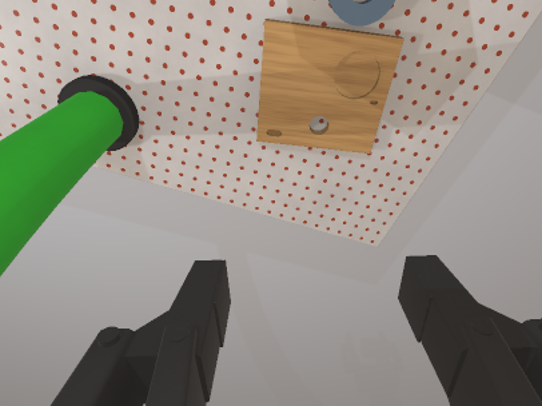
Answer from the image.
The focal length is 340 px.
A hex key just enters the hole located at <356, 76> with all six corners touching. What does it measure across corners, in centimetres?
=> 5.2
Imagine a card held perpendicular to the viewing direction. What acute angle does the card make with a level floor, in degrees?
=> 34
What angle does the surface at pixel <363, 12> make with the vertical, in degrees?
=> 90
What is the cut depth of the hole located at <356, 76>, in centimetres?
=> 0.6
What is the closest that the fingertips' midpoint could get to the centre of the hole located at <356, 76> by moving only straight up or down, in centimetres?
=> 7.4
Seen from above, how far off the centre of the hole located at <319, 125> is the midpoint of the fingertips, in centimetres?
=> 8.7
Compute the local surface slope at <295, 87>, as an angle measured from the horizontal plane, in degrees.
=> 0
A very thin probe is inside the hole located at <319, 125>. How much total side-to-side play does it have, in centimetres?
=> 2.4
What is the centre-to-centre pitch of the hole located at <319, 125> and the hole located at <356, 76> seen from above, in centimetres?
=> 7.0
